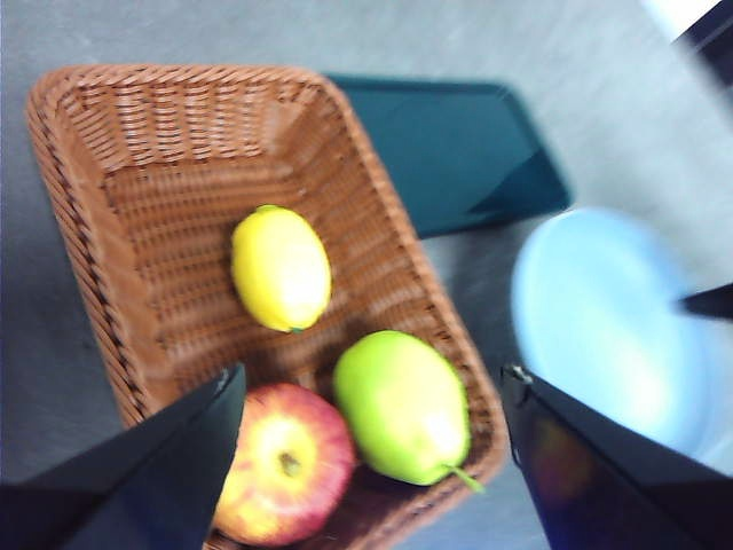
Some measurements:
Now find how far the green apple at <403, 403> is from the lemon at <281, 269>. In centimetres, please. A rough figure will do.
10 cm
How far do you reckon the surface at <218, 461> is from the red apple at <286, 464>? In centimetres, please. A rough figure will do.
15 cm
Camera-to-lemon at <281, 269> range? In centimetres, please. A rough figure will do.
29 cm
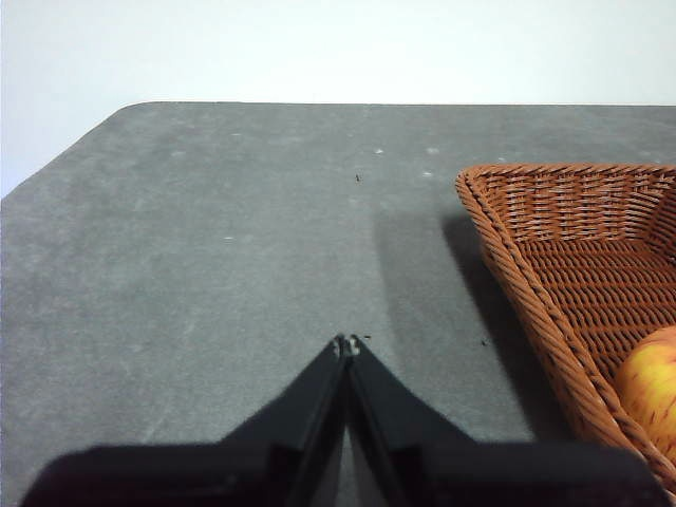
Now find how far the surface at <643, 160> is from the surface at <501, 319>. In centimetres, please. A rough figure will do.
38 cm
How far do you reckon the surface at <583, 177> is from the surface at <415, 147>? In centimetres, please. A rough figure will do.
24 cm
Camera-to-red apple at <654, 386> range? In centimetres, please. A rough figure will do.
19 cm
